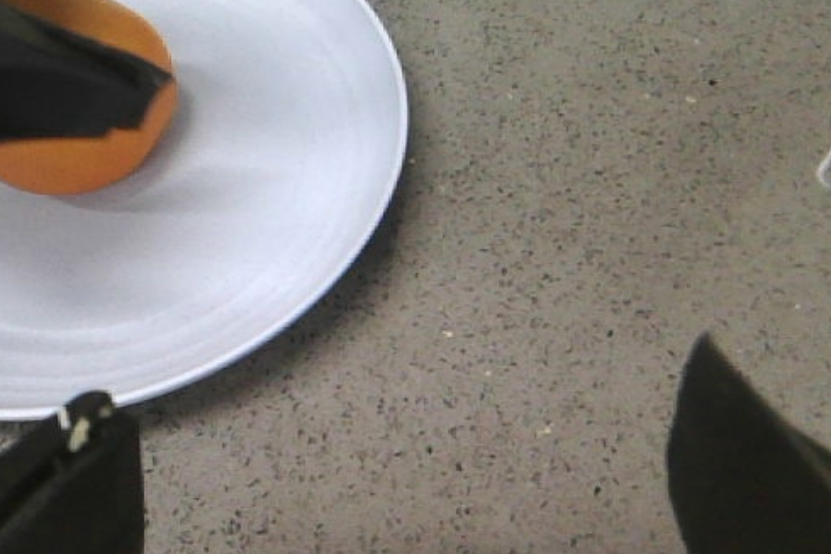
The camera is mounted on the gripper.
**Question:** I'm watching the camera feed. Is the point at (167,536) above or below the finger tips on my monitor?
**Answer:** Below.

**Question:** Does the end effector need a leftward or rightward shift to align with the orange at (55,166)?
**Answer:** Left.

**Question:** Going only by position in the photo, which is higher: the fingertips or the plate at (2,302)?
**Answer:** The plate at (2,302).

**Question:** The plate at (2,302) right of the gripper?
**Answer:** No.

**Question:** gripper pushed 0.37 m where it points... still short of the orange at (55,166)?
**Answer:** No.

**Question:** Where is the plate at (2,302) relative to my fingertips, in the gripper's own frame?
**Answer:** Left 0.131 m / down 0.055 m / forward 0.153 m.

